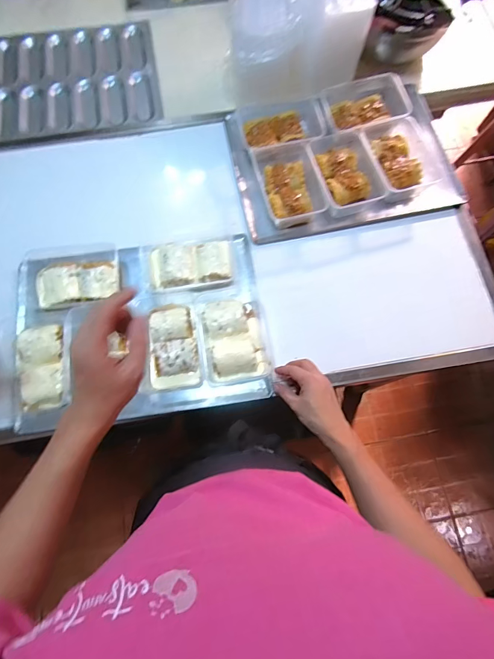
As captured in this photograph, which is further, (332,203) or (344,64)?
(344,64)

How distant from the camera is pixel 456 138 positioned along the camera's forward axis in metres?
1.865

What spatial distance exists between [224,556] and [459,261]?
0.702 metres

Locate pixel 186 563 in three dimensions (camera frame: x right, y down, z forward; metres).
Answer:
(-0.037, 0.143, 0.216)

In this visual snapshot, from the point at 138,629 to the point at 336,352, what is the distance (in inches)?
25.11

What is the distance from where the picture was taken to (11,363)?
0.637 metres

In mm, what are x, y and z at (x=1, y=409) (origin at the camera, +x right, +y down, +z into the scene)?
(-427, 140, 616)

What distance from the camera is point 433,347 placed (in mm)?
692

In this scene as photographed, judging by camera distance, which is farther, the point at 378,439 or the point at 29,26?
the point at 378,439

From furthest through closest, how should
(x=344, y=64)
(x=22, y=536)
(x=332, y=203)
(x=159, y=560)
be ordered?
1. (x=344, y=64)
2. (x=332, y=203)
3. (x=22, y=536)
4. (x=159, y=560)

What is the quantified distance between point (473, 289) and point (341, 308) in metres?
0.248

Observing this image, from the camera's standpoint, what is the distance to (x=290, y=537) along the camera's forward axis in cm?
27.2

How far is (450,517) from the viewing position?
1.335m

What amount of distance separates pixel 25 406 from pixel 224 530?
19.76 inches

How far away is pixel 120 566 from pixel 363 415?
1317mm

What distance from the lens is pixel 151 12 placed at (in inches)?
37.60

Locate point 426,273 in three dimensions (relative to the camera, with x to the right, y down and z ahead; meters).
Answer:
(0.354, -0.110, 0.700)

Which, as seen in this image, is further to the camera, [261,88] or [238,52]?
[261,88]

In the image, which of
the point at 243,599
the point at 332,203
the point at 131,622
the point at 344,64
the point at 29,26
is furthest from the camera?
the point at 29,26

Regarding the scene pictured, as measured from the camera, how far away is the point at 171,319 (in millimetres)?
633

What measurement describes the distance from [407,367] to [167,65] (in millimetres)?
940

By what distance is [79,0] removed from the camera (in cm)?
95.9

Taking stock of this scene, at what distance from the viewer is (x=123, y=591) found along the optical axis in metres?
0.195
